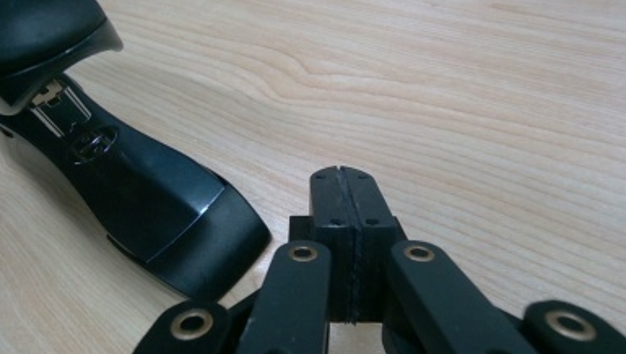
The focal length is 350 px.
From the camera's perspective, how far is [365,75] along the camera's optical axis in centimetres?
20.3

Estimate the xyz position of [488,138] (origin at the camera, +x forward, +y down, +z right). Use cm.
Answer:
(16.1, -1.7, 8.0)

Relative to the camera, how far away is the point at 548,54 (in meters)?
0.191

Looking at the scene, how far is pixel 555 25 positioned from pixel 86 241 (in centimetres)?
27.6

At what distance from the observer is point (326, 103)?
193 mm

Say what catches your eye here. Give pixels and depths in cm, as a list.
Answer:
- stapler [142, 198]: 15.0 cm

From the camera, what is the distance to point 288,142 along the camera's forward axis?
0.179 meters

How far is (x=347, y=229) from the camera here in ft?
0.253

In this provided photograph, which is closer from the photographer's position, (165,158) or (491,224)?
(491,224)

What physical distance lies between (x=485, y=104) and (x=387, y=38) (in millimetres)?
80

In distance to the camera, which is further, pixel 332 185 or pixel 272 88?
pixel 272 88

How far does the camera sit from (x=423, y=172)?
0.509 feet

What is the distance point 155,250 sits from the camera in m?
0.133

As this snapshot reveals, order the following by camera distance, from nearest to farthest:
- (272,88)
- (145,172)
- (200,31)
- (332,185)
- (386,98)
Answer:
(332,185)
(145,172)
(386,98)
(272,88)
(200,31)

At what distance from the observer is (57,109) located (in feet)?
0.514

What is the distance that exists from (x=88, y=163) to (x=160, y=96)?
0.233 feet

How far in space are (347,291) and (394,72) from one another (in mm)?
154

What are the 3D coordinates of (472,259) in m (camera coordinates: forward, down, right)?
(0.129, 0.030, 0.058)
